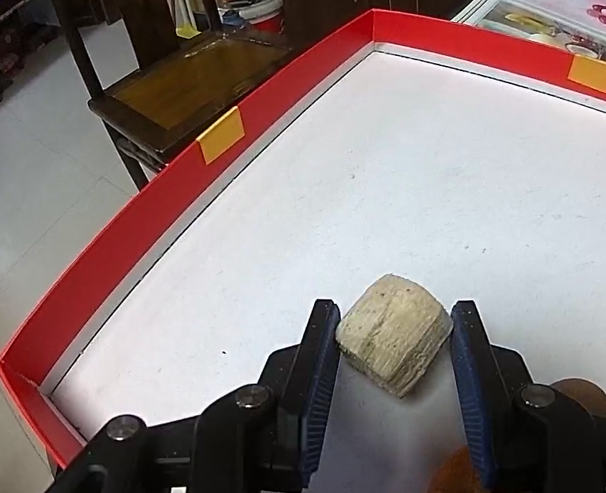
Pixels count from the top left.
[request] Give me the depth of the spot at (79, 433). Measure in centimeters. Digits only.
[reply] 12.8
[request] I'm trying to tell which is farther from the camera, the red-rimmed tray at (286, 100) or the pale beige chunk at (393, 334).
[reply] red-rimmed tray
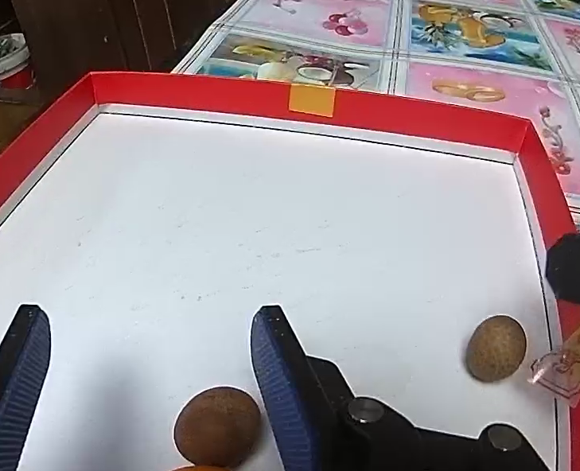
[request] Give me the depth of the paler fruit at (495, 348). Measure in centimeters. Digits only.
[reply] 15.6
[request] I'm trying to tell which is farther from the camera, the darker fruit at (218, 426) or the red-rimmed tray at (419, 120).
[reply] red-rimmed tray
